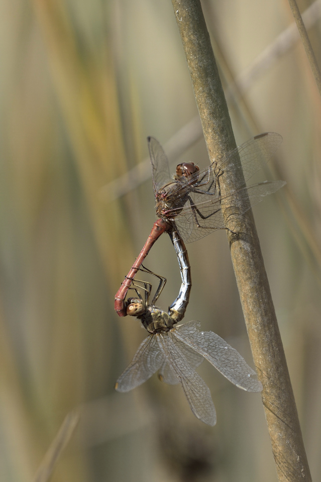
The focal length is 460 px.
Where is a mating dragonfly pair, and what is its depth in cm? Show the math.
Pixel: (189, 224)
Endpoints: (171, 383), (213, 162)
Apparent size = √((213 − 171)² + (383 − 162)²) = 225 px
Real size ≈ 5.6 cm
Distance = focal length × real size ÷ apparent size = 460 × 5.6 ÷ 225 = 11.4 cm
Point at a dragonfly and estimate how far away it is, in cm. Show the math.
Pixel: (202, 195)
Endpoints: (114, 302), (277, 133)
Apparent size = √((277 − 114)² + (302 − 133)²) = 235 px
Real size ≈ 5.6 cm
Distance = focal length × real size ÷ apparent size = 460 × 5.6 ÷ 235 = 11.0 cm
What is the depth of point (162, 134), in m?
0.143
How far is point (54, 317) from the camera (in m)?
0.137
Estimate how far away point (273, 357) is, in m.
0.082
